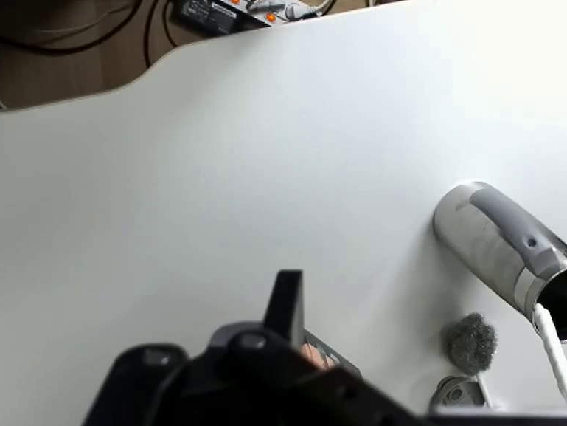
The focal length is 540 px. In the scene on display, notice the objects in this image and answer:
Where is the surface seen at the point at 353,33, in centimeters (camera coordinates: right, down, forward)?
(7.6, -19.3, 58.6)

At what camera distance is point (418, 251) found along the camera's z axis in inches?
27.30

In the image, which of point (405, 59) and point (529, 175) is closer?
point (405, 59)

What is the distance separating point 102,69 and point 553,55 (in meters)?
1.067

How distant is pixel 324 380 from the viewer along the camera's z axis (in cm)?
9.4

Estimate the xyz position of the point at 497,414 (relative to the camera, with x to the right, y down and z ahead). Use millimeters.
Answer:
(38, 36, 92)

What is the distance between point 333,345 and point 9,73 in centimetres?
105.3

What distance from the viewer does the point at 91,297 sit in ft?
2.149

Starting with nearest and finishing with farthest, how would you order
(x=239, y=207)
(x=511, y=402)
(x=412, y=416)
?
(x=412, y=416)
(x=239, y=207)
(x=511, y=402)

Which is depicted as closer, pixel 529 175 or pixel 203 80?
pixel 203 80

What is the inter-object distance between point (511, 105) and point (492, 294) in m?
0.267

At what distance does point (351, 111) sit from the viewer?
61.6 cm

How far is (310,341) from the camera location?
694 mm

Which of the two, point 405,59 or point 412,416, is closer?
point 412,416

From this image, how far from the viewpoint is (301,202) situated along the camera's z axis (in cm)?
64.8

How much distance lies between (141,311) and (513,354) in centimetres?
53.7

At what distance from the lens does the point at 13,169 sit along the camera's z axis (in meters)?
0.591

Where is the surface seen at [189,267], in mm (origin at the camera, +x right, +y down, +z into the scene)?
(-109, 65, 658)

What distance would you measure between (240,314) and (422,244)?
0.250 metres

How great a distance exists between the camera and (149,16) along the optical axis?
1334 millimetres

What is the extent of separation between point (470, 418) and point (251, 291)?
0.596 metres

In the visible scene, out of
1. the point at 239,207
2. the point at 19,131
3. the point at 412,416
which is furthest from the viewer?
the point at 239,207

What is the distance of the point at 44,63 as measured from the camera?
1.349 metres
